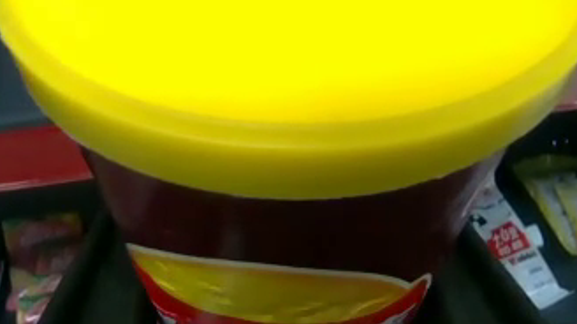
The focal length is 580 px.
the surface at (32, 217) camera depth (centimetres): 81.0
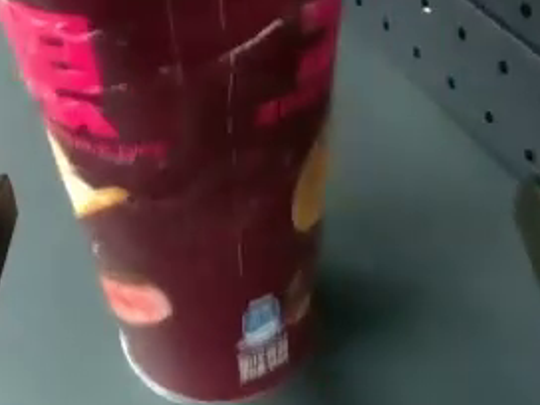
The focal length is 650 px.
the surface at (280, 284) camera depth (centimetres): 16.6
